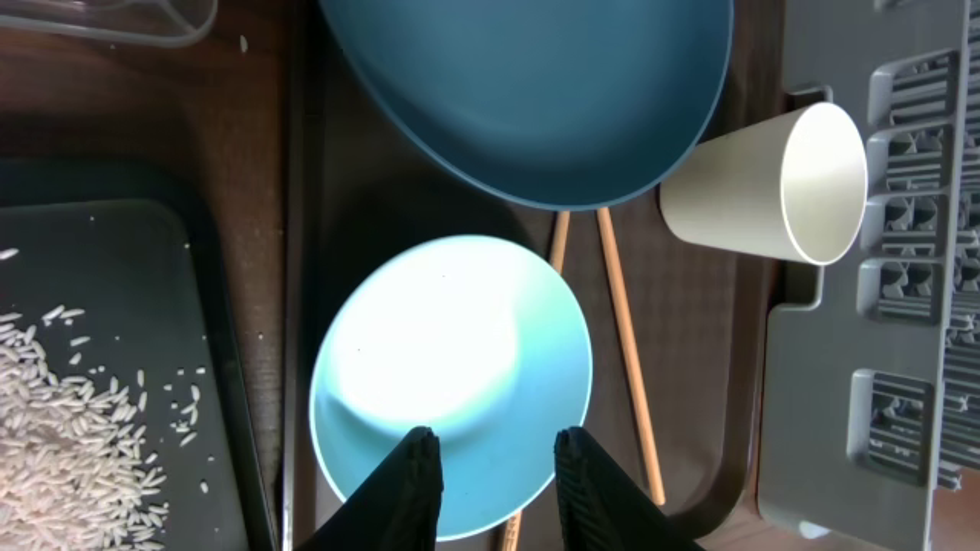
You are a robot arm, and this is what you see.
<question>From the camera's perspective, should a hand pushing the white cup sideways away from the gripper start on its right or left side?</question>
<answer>Left.</answer>
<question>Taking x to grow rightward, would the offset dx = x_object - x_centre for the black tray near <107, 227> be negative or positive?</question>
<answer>Negative.</answer>
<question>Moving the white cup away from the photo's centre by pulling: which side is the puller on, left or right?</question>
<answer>Right.</answer>
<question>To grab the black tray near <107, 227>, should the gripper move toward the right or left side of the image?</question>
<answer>Left.</answer>
